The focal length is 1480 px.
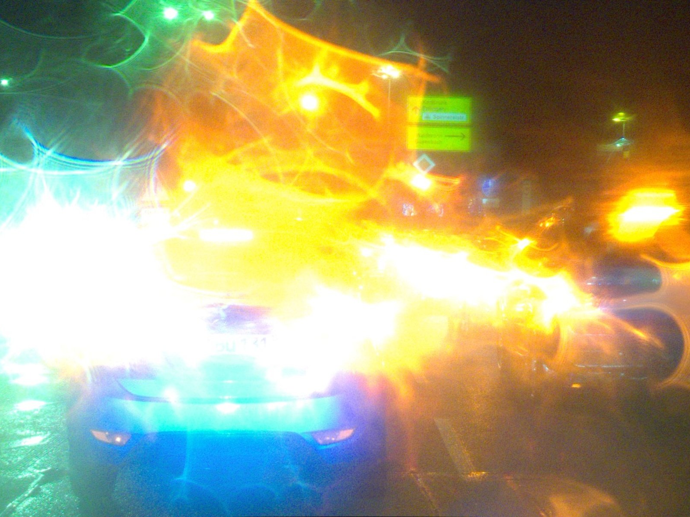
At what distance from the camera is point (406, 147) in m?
52.3

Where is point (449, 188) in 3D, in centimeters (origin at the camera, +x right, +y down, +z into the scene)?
(370, -247, 5238)

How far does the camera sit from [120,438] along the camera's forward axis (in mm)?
7699

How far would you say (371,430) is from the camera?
25.4ft

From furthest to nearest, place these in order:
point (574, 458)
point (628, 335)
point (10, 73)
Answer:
point (10, 73)
point (628, 335)
point (574, 458)

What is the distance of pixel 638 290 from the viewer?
38.7 ft

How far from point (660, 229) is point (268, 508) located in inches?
210

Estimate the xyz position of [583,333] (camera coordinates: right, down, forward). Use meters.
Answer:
(1.92, 0.60, 11.88)

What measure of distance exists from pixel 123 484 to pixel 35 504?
469mm

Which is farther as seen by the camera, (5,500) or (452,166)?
(452,166)

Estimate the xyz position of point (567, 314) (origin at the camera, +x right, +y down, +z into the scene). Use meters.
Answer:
(1.77, 0.45, 11.81)

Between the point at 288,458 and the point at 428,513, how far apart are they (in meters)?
0.87

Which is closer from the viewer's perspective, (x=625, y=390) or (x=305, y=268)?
(x=305, y=268)

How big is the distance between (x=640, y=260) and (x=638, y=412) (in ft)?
4.00

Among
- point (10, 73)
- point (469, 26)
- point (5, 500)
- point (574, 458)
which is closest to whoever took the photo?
point (5, 500)

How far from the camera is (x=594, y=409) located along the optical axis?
1187 cm

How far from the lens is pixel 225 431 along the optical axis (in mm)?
7648

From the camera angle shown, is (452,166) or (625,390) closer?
(625,390)

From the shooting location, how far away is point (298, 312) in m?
7.74

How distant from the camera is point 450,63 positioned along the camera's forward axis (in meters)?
52.1

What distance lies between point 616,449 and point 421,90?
41283 millimetres

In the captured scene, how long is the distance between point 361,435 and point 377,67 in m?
45.0

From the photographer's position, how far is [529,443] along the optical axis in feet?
35.3
